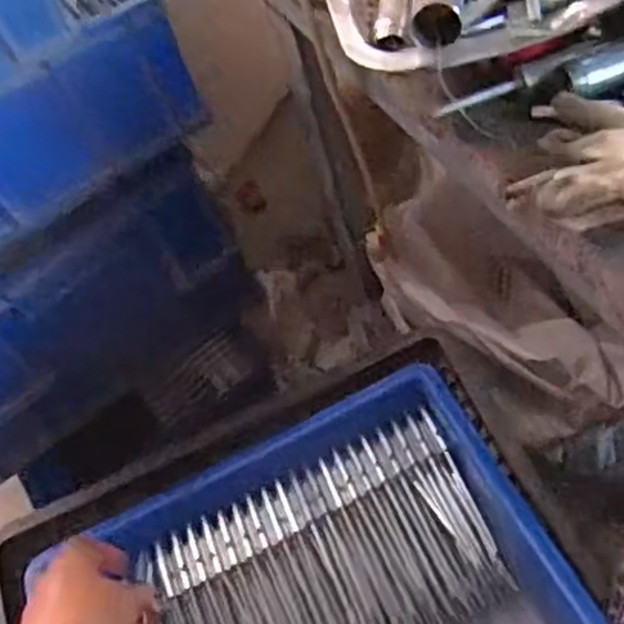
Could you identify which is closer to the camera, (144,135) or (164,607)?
(164,607)

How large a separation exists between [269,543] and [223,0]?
31.75 inches

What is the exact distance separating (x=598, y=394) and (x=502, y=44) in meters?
0.398

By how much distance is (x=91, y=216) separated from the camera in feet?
2.363

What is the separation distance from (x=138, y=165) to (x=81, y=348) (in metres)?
0.199

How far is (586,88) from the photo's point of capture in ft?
1.449

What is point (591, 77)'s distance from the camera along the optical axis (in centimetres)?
44.1

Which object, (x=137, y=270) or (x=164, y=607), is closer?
(x=164, y=607)

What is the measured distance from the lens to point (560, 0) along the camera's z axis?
0.436m

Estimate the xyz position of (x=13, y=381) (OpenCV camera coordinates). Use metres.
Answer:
(-0.275, 0.064, 0.770)

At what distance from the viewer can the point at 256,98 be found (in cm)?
120.8

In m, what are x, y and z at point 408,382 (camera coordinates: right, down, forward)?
(0.078, 0.057, 0.631)

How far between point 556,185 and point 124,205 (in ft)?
1.486

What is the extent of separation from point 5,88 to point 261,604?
42.9 centimetres

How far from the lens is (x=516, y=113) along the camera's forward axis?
45.9 centimetres

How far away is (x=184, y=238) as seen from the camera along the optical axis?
0.780m

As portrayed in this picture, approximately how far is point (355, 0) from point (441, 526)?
0.384 m

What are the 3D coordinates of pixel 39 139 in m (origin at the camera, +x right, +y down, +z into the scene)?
(-0.219, -0.140, 0.661)

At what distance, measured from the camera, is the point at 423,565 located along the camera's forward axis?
60.6 centimetres

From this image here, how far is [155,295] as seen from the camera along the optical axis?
817mm
